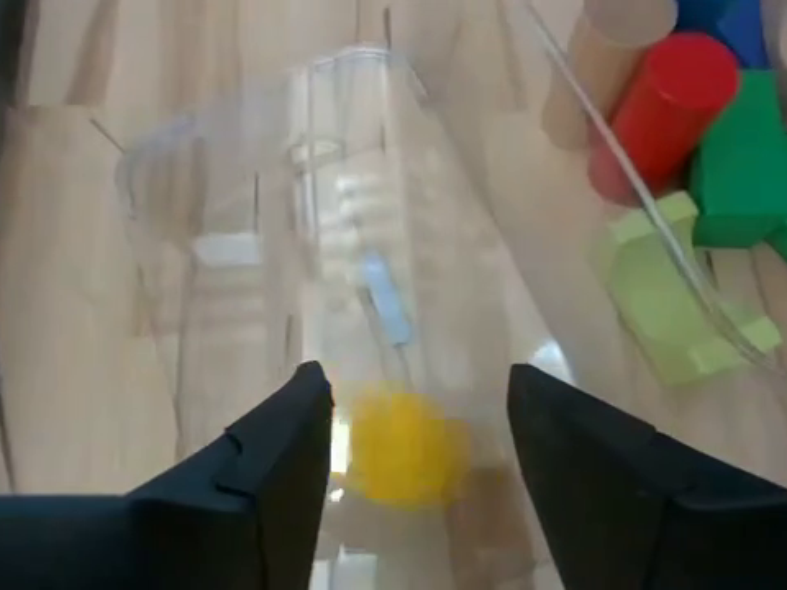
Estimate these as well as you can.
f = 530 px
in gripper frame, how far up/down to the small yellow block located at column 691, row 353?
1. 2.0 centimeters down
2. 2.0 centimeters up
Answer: 1
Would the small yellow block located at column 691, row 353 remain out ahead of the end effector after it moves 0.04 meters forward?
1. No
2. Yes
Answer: 2
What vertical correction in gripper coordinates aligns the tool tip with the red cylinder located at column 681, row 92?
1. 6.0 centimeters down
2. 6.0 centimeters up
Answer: 2
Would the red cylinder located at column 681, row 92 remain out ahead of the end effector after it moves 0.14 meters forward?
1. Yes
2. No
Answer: 2
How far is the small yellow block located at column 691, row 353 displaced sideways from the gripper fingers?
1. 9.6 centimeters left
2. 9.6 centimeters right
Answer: 2
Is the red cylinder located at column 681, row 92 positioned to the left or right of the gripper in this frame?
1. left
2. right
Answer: 2
